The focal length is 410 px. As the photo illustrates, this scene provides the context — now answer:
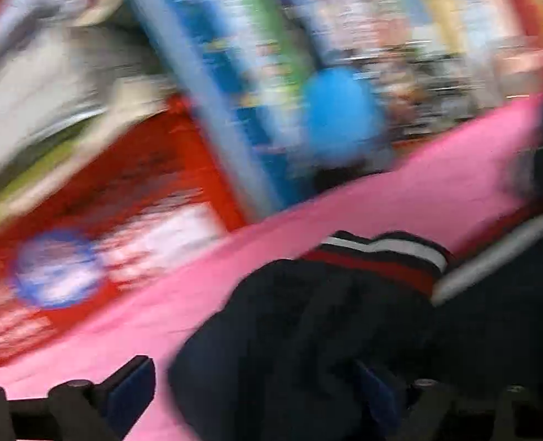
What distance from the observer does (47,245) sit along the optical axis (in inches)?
13.07

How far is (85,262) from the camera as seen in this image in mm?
341

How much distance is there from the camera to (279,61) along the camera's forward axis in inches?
12.38

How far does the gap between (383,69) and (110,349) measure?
12.99 inches

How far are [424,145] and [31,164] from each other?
0.321 metres

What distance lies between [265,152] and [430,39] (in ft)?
0.648

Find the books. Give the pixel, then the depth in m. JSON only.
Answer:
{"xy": [311, 17], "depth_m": 0.318}

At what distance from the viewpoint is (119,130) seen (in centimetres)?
22.7

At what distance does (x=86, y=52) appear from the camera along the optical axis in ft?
0.789

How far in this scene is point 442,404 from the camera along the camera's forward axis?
0.266ft

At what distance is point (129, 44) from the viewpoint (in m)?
0.296

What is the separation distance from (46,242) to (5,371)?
0.143 metres

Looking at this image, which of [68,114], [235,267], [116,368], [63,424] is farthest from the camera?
[235,267]

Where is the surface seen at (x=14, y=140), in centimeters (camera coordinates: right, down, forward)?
(-17.4, -5.9, 23.9)

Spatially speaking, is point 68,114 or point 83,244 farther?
point 83,244

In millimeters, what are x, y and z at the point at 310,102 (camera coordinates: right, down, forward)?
(31, -94, 316)

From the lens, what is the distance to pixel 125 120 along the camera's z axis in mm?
225

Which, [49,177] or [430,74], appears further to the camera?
[430,74]
